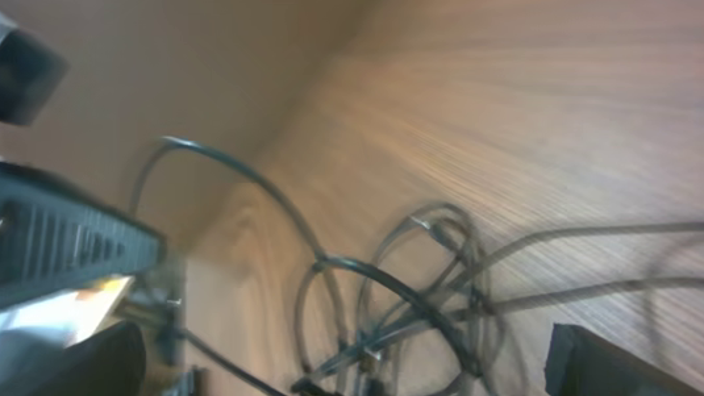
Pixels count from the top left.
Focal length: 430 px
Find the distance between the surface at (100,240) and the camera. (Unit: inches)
The surface at (100,240) appears at a camera distance of 7.1in.
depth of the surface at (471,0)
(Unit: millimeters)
The distance from the camera to the surface at (471,0) is 481mm.
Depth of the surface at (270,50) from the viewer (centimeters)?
The estimated depth of the surface at (270,50) from the camera is 79.0cm.
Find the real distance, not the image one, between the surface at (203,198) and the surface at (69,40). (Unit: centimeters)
The distance of the surface at (203,198) from the surface at (69,40) is about 35.4cm.
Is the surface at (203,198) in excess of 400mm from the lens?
Yes
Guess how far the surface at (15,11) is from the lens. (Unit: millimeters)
The surface at (15,11) has a depth from the camera of 676mm.
